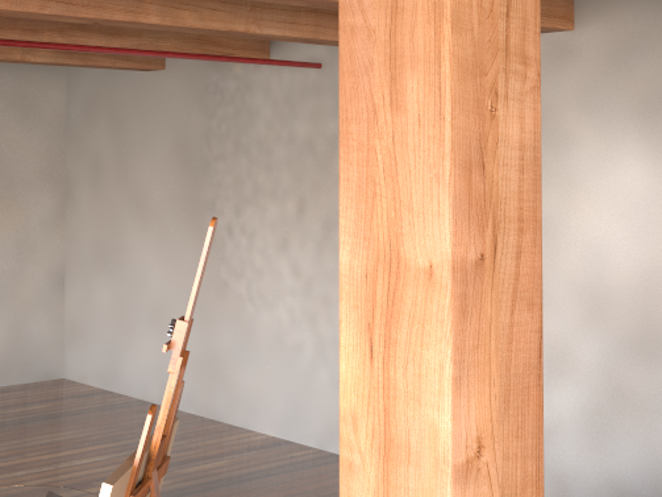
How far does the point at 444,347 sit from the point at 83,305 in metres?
10.0

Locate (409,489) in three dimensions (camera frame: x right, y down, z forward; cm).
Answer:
(15, 45, 232)

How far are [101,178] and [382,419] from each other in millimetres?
9550

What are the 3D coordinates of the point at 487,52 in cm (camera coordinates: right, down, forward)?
(30, -38, 227)

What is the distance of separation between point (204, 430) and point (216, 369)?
588 mm

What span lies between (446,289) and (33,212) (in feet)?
33.2

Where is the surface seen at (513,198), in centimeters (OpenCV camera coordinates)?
(36, -10, 235)

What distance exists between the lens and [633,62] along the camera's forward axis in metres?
7.34

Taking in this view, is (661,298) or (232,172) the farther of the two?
(232,172)

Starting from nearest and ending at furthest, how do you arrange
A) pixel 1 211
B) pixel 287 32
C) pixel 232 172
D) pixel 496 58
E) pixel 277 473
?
pixel 496 58
pixel 287 32
pixel 277 473
pixel 232 172
pixel 1 211

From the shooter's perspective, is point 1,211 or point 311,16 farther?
point 1,211

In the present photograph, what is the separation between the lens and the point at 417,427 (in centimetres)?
230

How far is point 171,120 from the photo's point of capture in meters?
10.7

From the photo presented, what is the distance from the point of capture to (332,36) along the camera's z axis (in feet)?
26.7

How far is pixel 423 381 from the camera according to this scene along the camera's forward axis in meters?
2.28

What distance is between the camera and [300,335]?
9.60 metres

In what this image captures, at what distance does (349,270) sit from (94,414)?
8531 mm

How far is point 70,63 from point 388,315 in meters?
8.22

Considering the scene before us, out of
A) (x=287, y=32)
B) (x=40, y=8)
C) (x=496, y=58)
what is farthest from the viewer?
(x=287, y=32)

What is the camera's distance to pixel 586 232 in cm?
767

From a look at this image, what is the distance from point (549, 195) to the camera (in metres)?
7.84

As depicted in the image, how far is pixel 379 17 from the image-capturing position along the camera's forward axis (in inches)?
90.8

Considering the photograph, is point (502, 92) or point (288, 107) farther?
point (288, 107)
